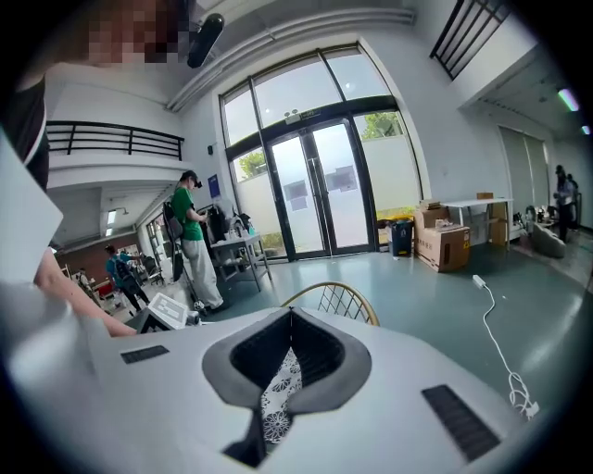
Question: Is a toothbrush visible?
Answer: No.

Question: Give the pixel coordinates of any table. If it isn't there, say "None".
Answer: (232, 245)

